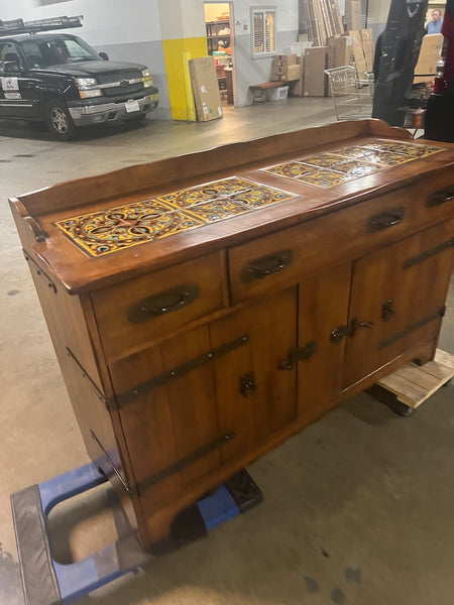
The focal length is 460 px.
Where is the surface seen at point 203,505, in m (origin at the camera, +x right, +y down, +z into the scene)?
(-0.08, 0.65, 1.46)

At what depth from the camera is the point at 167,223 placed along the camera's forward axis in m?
1.17

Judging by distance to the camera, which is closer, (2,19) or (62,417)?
(62,417)

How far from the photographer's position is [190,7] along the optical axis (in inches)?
274

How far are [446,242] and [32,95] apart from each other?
6706 mm

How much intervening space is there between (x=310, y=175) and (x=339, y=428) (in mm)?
985

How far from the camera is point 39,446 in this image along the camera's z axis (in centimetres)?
183

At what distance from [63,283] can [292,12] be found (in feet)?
33.9

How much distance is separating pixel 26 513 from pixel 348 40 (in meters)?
9.47

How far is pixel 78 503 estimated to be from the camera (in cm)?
161

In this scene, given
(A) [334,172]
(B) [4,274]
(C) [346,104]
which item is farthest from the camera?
(C) [346,104]

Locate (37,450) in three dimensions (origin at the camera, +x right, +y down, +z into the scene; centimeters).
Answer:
(-75, 59, 181)

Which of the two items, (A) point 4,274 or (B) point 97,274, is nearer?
(B) point 97,274

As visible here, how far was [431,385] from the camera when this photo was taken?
5.80 feet

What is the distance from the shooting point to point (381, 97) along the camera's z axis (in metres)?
3.87

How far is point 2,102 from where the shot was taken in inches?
278

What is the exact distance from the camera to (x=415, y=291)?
1680 mm

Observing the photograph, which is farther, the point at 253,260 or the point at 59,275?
the point at 253,260

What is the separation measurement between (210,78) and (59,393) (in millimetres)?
6710

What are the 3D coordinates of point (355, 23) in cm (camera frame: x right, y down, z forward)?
(282, -612, 1000)

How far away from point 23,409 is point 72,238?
1.20 m

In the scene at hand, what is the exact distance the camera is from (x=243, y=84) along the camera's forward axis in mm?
8781

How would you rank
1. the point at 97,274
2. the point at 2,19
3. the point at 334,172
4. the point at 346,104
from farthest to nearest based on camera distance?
1. the point at 2,19
2. the point at 346,104
3. the point at 334,172
4. the point at 97,274
